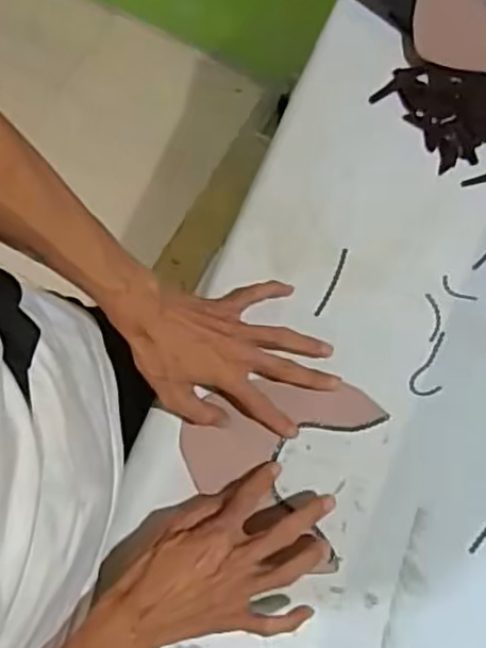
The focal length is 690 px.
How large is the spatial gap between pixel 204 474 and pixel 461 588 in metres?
0.242

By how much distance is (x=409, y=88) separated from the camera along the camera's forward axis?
685 millimetres

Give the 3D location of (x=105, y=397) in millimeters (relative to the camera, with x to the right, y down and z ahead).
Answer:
(-111, 58, 576)

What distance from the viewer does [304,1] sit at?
1664mm

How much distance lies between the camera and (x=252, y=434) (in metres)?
0.635

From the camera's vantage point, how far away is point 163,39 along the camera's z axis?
1573mm

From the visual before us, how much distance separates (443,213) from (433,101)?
0.379 ft

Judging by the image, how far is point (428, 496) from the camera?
2.016ft

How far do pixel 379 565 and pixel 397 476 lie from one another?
7.7 centimetres

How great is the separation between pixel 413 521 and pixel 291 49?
147.3cm

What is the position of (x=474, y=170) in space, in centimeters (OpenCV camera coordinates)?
(23.1, -15.3, 67.0)

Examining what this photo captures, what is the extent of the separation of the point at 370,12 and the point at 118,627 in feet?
2.009

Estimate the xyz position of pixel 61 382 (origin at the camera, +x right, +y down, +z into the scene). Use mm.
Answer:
(-129, 40, 506)

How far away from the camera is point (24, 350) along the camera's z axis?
0.475 meters

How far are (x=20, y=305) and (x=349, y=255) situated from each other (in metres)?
0.315

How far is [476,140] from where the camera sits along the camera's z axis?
26.45 inches

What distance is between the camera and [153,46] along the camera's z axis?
61.81 inches

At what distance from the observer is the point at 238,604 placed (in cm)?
54.7
